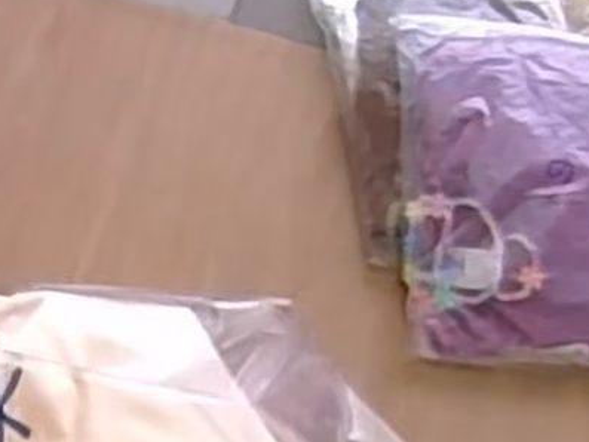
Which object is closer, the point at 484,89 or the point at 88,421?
the point at 88,421

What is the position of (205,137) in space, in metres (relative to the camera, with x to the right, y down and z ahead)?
(-0.085, -0.079, 1.095)

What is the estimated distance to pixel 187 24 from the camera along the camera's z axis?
44.32 inches

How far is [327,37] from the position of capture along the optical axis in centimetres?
115.0

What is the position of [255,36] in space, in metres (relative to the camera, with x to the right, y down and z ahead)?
(-0.039, -0.183, 1.146)

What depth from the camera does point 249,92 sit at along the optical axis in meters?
1.12

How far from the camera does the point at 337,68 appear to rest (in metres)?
1.14

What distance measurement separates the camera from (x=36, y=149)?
3.494ft

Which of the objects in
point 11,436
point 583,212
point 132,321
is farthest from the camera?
point 583,212

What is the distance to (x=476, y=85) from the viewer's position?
108.0cm

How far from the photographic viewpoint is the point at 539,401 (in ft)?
3.47

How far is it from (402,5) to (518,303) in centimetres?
31.3

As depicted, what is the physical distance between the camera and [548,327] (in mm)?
1046

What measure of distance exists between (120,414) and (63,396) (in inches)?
1.15

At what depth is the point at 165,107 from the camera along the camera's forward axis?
43.14 inches

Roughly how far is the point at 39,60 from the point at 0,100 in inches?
2.09

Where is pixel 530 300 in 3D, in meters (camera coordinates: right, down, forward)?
(0.203, 0.067, 1.049)

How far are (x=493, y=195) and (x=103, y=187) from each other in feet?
1.15

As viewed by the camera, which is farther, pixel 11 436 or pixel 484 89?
pixel 484 89

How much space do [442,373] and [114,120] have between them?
1.223ft

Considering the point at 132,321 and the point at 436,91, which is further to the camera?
the point at 436,91

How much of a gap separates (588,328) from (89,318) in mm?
670

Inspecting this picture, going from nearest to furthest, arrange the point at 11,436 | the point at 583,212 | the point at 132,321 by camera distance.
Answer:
the point at 11,436 < the point at 132,321 < the point at 583,212
